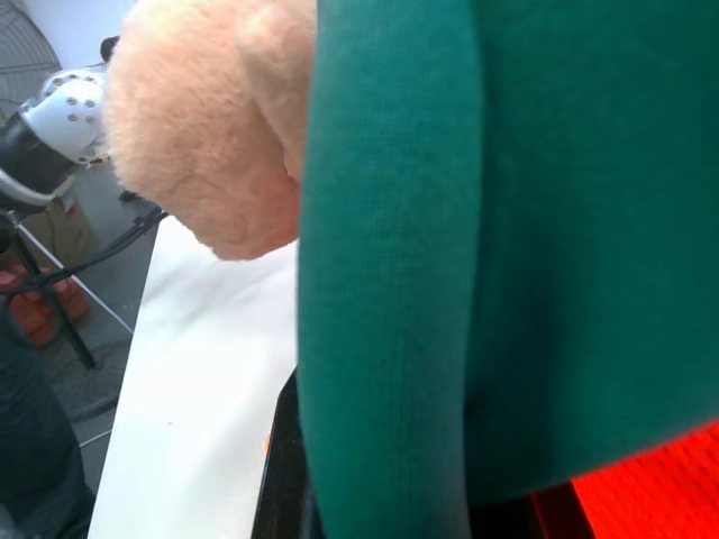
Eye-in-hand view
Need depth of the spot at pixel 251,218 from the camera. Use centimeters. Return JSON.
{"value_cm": 12.6}
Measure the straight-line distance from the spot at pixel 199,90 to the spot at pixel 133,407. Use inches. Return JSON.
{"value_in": 11.0}
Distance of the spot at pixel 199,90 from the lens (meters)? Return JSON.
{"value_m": 0.104}
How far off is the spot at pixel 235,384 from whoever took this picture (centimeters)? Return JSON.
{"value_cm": 31.3}
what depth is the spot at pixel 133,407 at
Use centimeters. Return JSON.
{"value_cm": 31.3}
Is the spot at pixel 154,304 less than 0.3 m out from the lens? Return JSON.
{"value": false}
